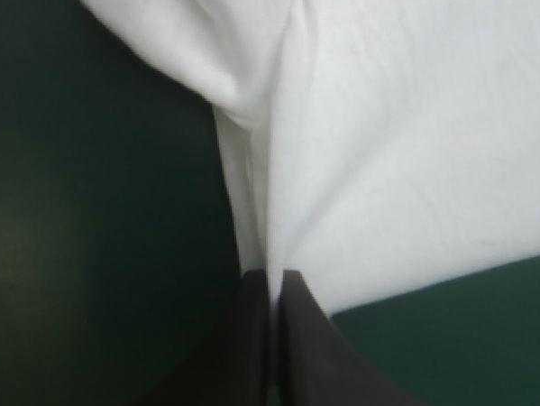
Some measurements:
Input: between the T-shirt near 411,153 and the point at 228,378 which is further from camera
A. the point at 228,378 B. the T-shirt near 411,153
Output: B
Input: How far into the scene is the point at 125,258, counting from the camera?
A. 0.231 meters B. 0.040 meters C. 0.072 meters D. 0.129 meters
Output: D
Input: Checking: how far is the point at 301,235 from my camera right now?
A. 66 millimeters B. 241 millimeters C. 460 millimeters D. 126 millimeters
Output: D
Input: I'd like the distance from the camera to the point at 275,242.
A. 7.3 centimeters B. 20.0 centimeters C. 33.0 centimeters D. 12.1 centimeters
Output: D
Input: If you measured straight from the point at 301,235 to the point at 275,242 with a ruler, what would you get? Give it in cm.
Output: 0.9 centimeters
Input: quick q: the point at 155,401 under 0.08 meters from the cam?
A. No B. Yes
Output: B
